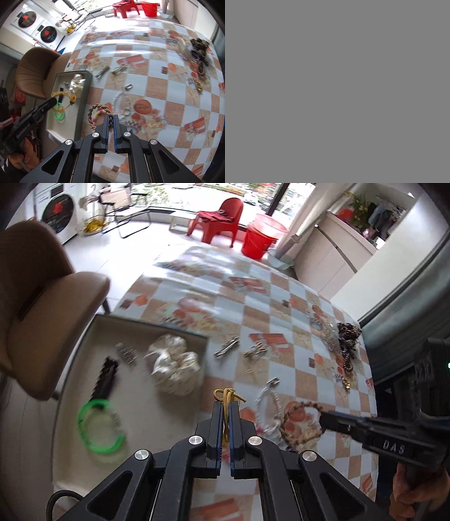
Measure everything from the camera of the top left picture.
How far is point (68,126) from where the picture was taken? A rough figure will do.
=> 31 centimeters
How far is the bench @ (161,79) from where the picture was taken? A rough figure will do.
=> 22 centimeters
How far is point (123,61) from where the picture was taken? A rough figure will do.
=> 28 centimeters
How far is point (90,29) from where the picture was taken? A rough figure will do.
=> 40 centimeters
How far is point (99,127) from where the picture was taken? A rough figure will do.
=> 9 centimeters
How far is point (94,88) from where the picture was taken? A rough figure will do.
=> 30 centimeters
